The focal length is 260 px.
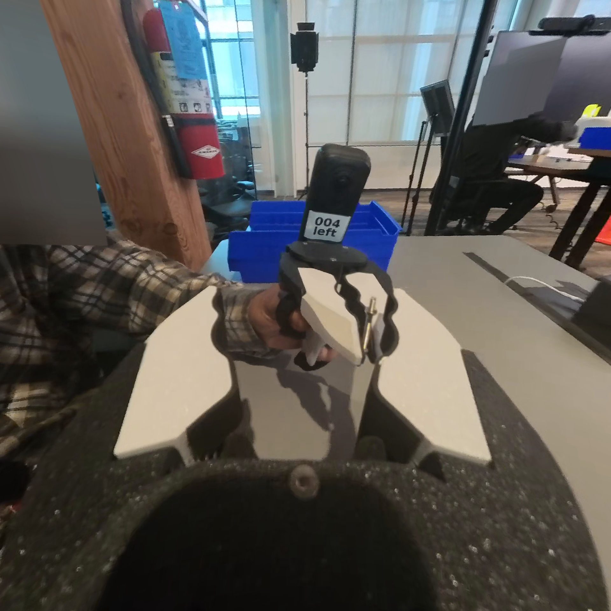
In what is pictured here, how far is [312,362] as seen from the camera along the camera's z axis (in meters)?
0.189

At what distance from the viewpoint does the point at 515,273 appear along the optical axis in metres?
0.505

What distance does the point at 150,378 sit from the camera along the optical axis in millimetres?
74

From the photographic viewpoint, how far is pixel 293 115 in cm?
395.2

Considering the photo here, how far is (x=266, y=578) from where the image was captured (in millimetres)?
38

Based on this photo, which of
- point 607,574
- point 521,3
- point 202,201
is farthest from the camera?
point 521,3

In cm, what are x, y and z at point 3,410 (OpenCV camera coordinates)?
(-29.6, 10.3, 25.1)

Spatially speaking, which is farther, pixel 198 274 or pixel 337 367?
pixel 198 274

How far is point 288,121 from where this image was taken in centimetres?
394.3

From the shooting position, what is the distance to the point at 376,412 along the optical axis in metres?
0.071

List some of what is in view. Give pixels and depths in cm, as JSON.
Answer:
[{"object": "screw", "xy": [368, 326], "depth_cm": 14.1}, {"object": "blue bin", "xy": [264, 251], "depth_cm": 43.5}]

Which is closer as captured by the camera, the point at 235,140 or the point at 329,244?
the point at 329,244

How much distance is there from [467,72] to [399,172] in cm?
425.0

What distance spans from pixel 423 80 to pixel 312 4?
1933 millimetres

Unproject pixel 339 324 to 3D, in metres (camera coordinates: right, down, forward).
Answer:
(0.019, 0.011, 0.148)

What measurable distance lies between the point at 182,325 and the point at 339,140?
16.548 ft

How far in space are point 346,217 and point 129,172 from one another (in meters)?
0.627

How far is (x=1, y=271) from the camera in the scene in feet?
0.830
